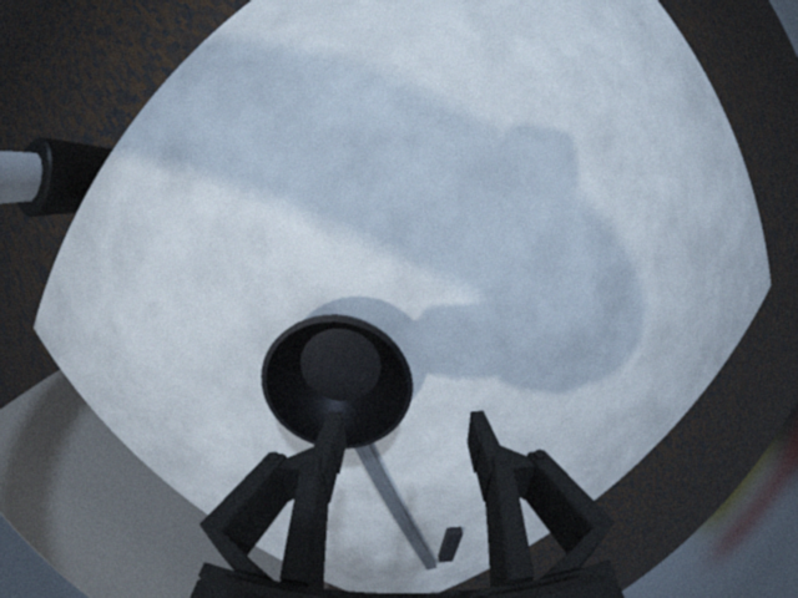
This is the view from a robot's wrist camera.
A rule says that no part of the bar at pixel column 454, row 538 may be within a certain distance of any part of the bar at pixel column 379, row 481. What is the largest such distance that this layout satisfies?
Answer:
About 0.007 meters.
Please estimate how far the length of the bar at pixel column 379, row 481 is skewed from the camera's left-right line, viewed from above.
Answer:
About 72 degrees.
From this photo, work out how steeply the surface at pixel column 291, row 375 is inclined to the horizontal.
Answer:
About 56 degrees.
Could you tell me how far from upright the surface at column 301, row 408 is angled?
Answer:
About 28 degrees.
